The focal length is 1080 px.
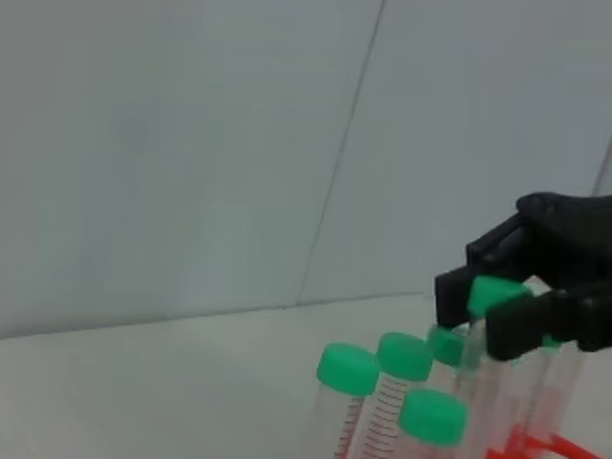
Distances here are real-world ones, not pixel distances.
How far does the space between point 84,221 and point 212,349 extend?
0.117 m

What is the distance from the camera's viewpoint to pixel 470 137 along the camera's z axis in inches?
34.10

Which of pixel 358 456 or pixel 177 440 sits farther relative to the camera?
pixel 177 440

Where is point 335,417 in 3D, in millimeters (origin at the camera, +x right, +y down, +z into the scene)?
(10, 65, 377)

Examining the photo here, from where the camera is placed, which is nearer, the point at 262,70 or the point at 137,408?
the point at 137,408

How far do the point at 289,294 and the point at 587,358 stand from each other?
253 millimetres

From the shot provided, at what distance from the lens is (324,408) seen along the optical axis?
1.239 feet

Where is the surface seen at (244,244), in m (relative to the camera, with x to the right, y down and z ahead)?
(-0.041, 0.010, 0.719)

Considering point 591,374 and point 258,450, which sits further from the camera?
point 591,374

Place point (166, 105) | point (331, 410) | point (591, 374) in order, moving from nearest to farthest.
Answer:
point (331, 410)
point (166, 105)
point (591, 374)

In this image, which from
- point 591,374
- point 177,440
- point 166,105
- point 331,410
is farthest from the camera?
point 591,374

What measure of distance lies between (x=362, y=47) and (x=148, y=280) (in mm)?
213

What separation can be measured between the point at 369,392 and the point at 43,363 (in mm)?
260

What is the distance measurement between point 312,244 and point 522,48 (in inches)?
9.58

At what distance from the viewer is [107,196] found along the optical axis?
2.022 ft

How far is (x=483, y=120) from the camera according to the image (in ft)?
2.854

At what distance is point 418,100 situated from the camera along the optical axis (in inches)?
31.43

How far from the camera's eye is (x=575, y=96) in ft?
3.144

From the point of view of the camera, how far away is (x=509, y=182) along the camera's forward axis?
936 millimetres

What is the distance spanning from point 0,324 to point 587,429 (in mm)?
379

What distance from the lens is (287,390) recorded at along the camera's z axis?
0.637m

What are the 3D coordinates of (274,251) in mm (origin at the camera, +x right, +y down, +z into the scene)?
(-21, 15, 746)

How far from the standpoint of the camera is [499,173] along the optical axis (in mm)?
919
